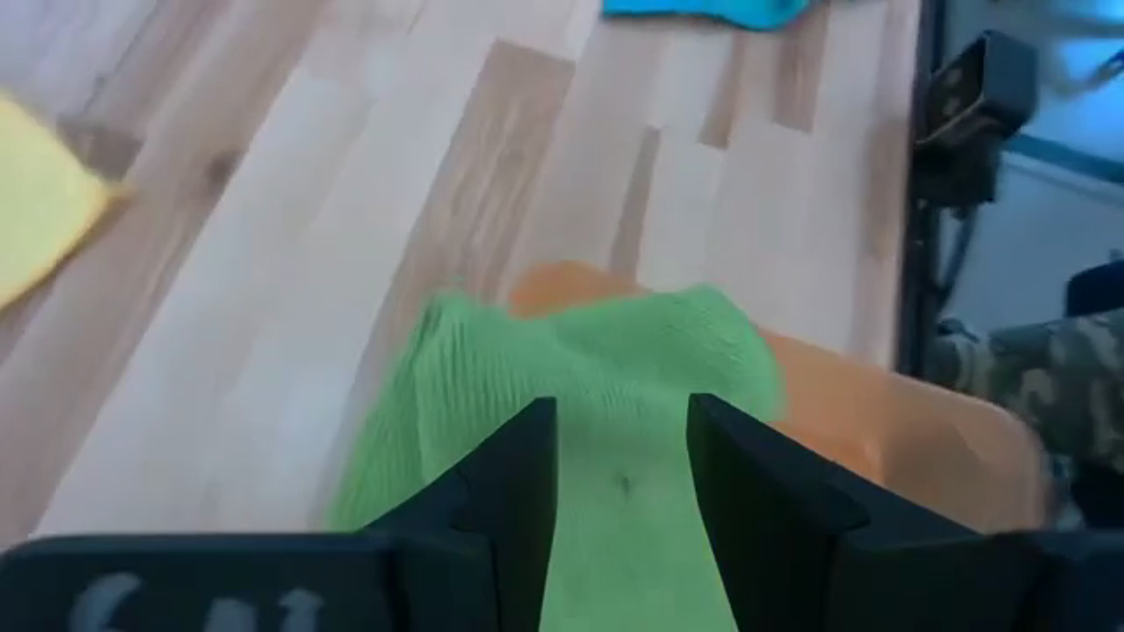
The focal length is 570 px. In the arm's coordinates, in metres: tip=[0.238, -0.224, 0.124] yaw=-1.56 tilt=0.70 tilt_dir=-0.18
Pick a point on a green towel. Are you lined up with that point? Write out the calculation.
Green towel: at (626, 499)
Spot straight below the gripper: (584, 446)
Error right in the picture ≈ 0.014 m
Error up in the picture ≈ -0.013 m
Picture right, in the arm's axes = (cos(yaw), sin(yaw)) = (cos(-1.56), sin(-1.56)) = (0.011, -1.000)
Picture up, in the arm's axes = (-sin(yaw), cos(yaw)) = (1.000, 0.011)
Move = error right × picture right + error up × picture up = 0.014 × (0.011, -1.000) + (-0.013) × (1.000, 0.011) = (-0.013, -0.014) m
Goal = tip + move = (0.238, -0.224) + (-0.013, -0.014) = (0.225, -0.238) m
Length of the move = √((-0.013)² + (-0.014)²) = 0.019 m
Lined up (within 0.02 m)? 0.019 < 0.02, so yes
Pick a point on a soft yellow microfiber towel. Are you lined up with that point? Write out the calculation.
Soft yellow microfiber towel: at (57, 199)
Spot straight below the gripper: (584, 446)
Error right in the picture ≈ -0.212 m
Error up in the picture ≈ 0.112 m
Picture right, in the arm's axes = (cos(yaw), sin(yaw)) = (cos(-1.56), sin(-1.56)) = (0.011, -1.000)
Picture up, in the arm's axes = (-sin(yaw), cos(yaw)) = (1.000, 0.011)
Move = error right × picture right + error up × picture up = -0.212 × (0.011, -1.000) + 0.112 × (1.000, 0.011) = (0.110, 0.213) m
Goal = tip + move = (0.238, -0.224) + (0.110, 0.213) = (0.348, -0.011) m
Length of the move = √(0.110² + 0.213²) = 0.240 m
Lined up (within 0.02 m)? 0.240 ≥ 0.02, so no
